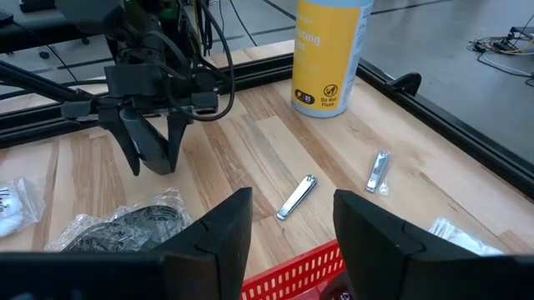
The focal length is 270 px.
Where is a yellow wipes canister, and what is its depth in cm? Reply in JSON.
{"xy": [330, 19], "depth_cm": 37.0}
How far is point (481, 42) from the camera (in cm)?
271.4
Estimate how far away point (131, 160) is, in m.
0.340
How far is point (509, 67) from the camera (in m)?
2.392
